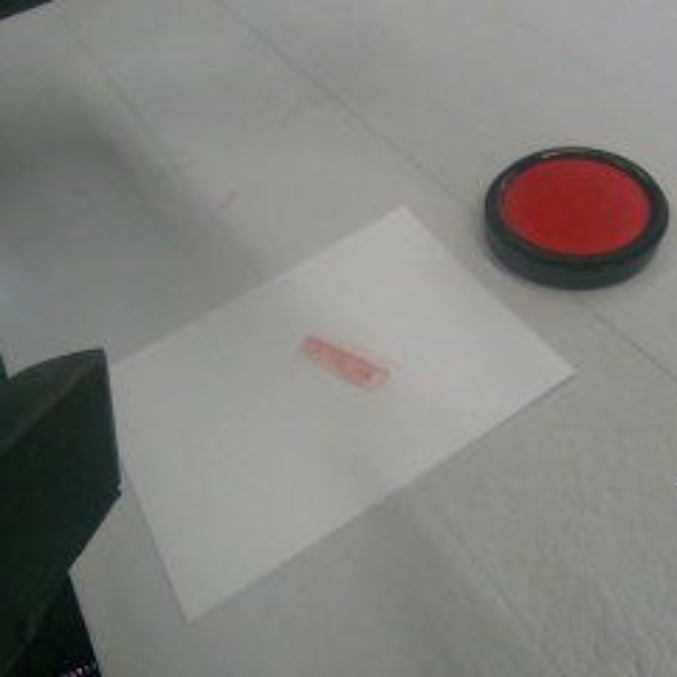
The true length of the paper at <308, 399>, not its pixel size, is 14.7 cm.
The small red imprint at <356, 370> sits 22.4 cm from the camera.
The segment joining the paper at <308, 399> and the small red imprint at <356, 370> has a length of 2.0 cm.
